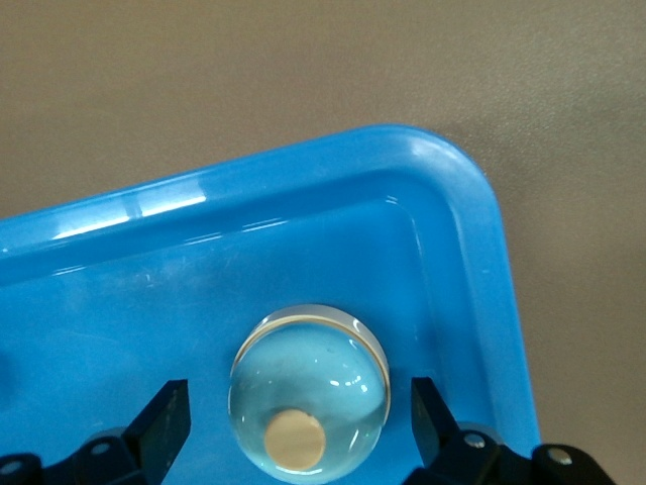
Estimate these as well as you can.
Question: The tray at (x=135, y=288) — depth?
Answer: 16.9 cm

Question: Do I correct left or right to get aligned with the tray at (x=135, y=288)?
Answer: left

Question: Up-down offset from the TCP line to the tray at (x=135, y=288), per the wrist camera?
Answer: 4.0 cm up

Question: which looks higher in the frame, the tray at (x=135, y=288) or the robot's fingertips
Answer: the tray at (x=135, y=288)

